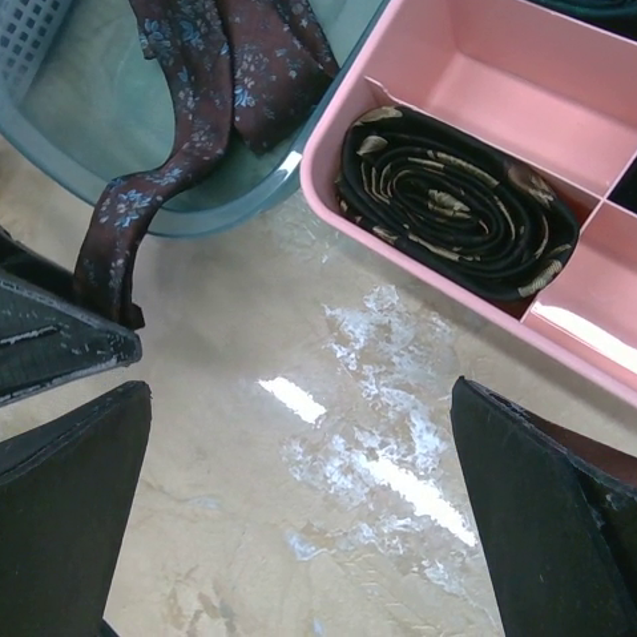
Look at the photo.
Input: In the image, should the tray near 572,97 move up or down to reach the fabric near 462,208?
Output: down
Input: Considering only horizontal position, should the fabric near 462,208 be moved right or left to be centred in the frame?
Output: left
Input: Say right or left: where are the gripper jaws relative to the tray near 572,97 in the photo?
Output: left
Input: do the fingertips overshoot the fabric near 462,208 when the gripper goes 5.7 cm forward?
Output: no
